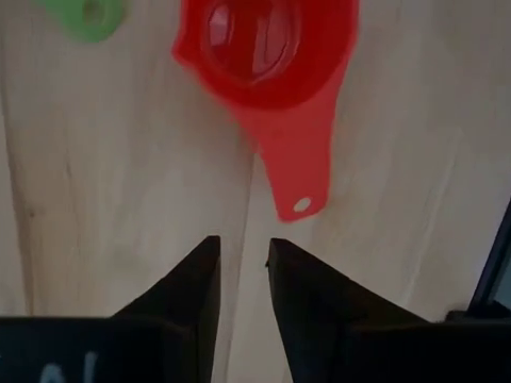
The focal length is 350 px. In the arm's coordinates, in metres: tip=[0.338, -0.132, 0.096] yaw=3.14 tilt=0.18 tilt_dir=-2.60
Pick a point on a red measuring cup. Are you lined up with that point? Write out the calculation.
Red measuring cup: at (264, 49)
Spot straight below the gripper: (208, 183)
Error right in the image ≈ 0.029 m
Error up in the image ≈ 0.075 m
Image right, in the arm's axes = (cos(yaw), sin(yaw)) = (cos(3.14), sin(3.14)) = (-1.000, 0.002)
Image up, in the arm's axes = (-sin(yaw), cos(yaw)) = (-0.002, -1.000)
Move = error right × image right + error up × image up = 0.029 × (-1.000, 0.002) + 0.075 × (-0.002, -1.000) = (-0.029, -0.075) m
Goal = tip + move = (0.338, -0.132) + (-0.029, -0.075) = (0.309, -0.207) m
Length of the move = √((-0.029)² + (-0.075)²) = 0.080 m
Lined up (within 0.02 m)? 0.080 ≥ 0.02, so no
